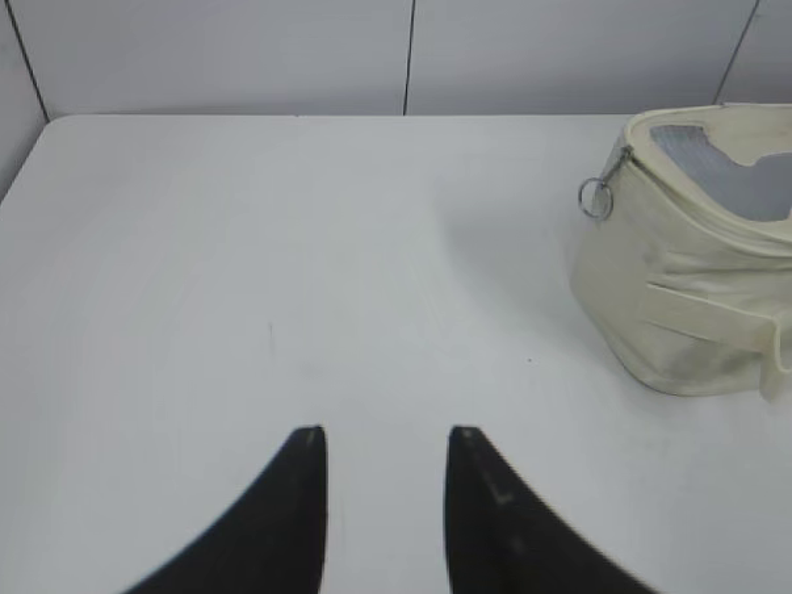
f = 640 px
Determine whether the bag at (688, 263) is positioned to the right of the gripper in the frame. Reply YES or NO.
YES
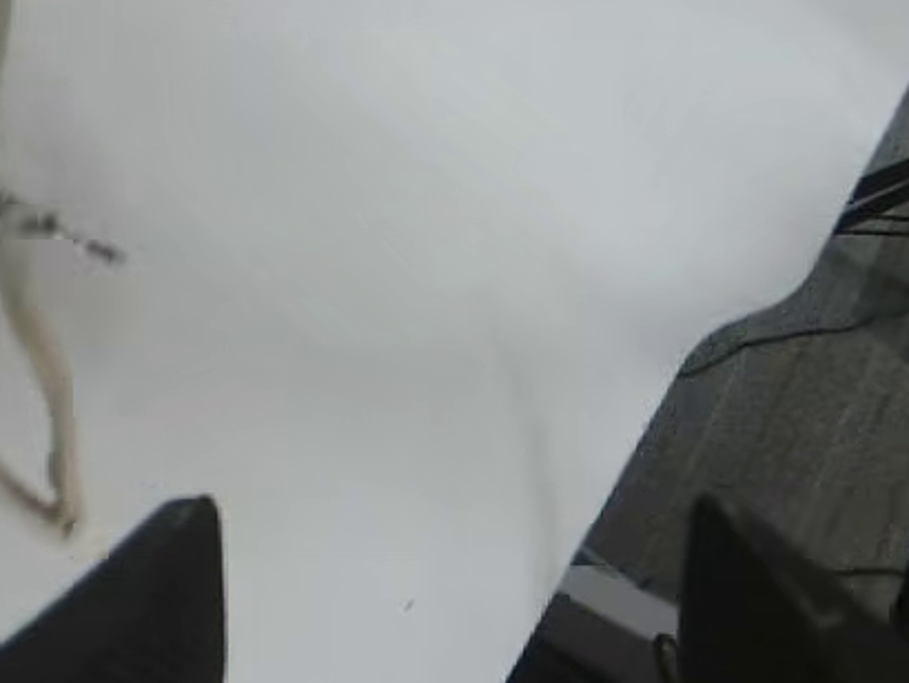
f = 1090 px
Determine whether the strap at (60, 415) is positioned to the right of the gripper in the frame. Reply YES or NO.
NO
